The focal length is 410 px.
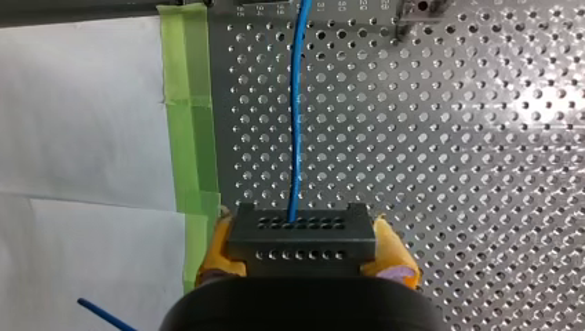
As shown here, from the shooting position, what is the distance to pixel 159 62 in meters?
0.433

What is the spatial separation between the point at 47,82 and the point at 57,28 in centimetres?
5.9

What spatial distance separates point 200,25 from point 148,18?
5.6 cm

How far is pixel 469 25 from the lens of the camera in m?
0.383

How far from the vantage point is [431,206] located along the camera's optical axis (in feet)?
1.387

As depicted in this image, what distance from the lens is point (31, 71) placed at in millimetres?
459

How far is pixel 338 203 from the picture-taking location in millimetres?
435

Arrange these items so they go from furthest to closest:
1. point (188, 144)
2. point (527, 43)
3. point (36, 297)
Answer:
point (36, 297) > point (188, 144) > point (527, 43)

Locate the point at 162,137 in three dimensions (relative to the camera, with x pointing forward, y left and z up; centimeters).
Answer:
(44.9, 14.3, 4.3)

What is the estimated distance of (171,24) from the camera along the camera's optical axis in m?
0.423

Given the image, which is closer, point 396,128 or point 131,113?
point 396,128

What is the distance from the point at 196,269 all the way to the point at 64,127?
0.717 feet

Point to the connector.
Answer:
[302, 237]

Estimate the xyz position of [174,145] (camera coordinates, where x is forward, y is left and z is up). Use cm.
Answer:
(44.9, 12.9, 3.4)

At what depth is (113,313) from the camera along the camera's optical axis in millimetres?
515

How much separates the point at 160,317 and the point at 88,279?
0.102 metres

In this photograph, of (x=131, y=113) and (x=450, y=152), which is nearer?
(x=450, y=152)

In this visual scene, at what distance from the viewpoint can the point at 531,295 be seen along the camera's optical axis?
423 millimetres
